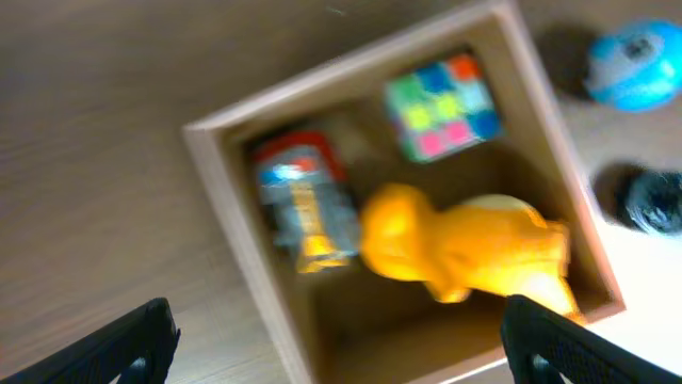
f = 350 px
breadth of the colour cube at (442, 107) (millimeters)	63
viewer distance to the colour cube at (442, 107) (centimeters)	22.8
